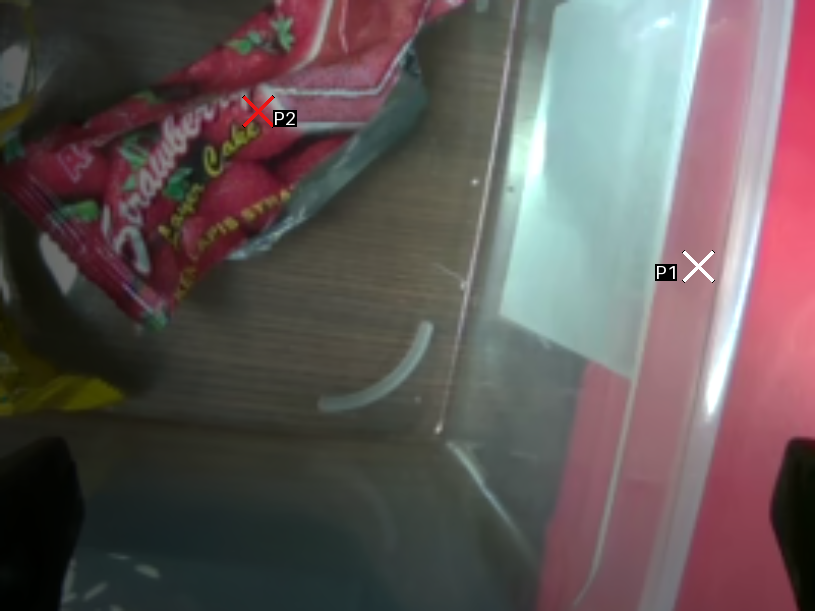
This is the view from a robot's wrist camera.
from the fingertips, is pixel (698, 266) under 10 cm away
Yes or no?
Yes.
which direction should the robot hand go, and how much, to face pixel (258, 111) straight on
Left 3.8 cm / up 2.3 cm.
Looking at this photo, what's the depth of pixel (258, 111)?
About 16.1 cm.
